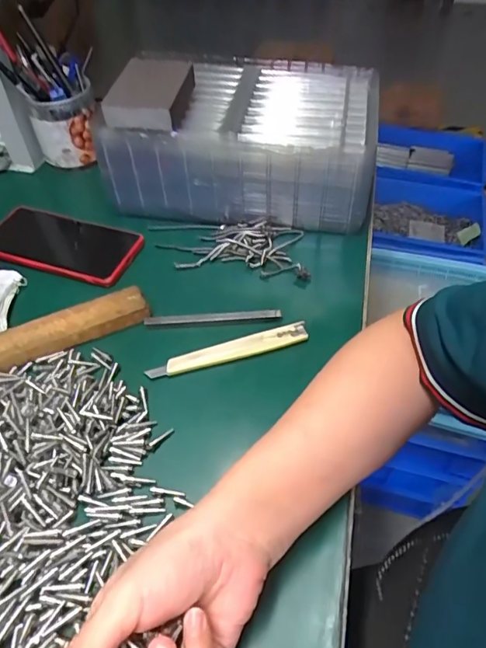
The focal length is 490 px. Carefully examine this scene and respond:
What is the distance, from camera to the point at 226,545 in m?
0.257

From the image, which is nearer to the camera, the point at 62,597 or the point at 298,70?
the point at 62,597

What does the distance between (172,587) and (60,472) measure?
14.0 centimetres

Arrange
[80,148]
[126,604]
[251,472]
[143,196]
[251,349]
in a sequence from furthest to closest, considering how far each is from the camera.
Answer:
1. [80,148]
2. [143,196]
3. [251,349]
4. [251,472]
5. [126,604]

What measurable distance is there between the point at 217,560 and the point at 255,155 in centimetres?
34.8

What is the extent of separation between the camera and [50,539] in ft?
1.037

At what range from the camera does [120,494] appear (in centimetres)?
33.9

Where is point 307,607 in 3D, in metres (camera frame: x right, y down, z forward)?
(0.039, 0.171, 0.292)

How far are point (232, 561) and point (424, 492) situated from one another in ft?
2.625

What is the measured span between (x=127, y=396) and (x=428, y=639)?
25.6cm

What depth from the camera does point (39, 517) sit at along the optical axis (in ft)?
1.069

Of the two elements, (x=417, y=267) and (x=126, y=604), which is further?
(x=417, y=267)

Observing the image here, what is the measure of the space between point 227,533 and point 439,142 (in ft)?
5.634

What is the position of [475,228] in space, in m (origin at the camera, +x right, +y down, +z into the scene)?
(0.645, -0.264, 1.349)

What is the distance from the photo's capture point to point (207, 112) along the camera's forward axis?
0.481 metres

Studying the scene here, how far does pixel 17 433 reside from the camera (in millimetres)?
351

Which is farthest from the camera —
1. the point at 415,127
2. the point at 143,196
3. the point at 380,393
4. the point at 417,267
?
the point at 415,127

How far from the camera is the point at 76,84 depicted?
55.7 centimetres

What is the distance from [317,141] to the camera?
453mm

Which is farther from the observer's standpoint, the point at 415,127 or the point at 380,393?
the point at 415,127

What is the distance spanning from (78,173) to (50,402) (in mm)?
329

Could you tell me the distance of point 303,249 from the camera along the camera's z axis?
509 millimetres

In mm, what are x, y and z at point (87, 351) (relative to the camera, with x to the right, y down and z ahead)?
(-136, 24, 423)
